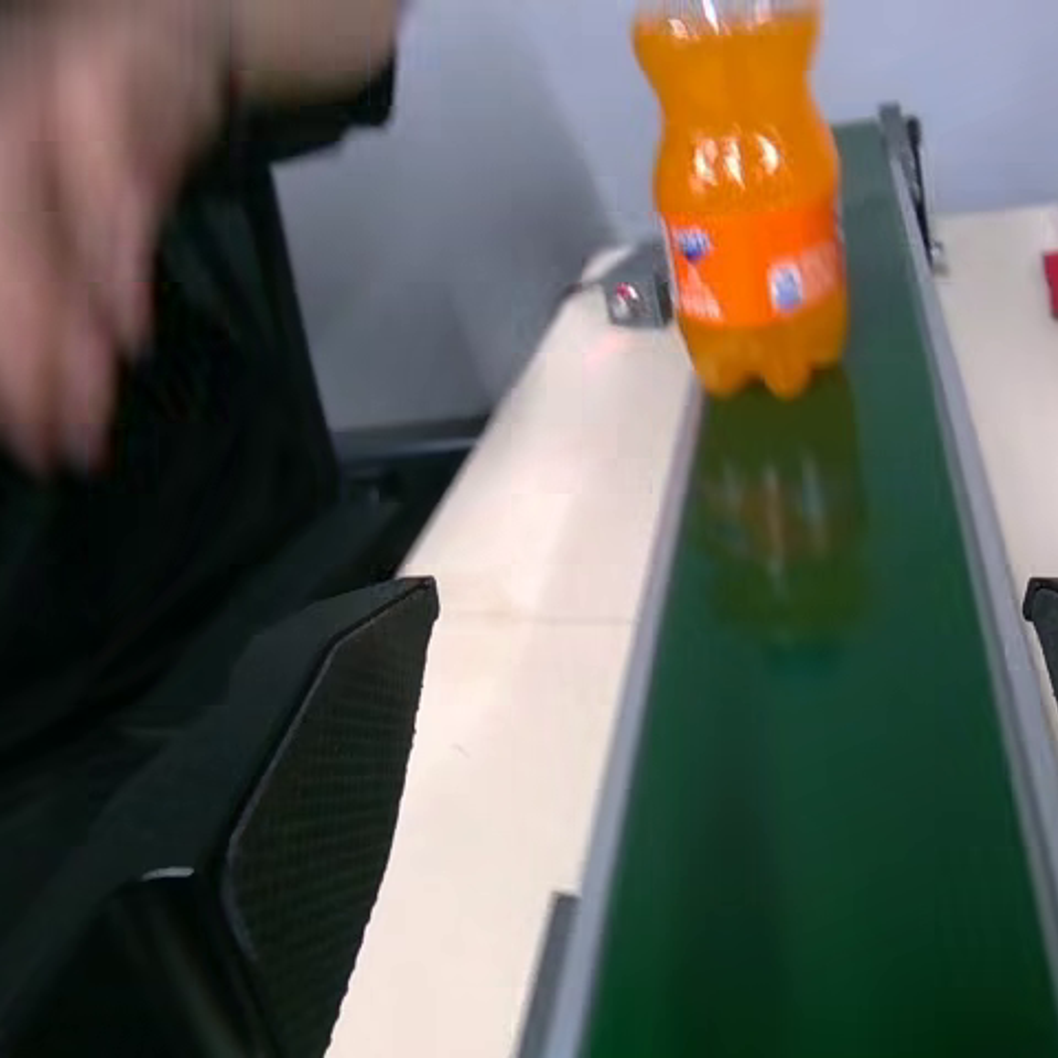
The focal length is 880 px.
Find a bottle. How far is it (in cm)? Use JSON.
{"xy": [754, 210], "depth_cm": 28.1}
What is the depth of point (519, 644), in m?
0.352
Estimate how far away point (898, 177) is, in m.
0.473
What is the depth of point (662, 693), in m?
0.203
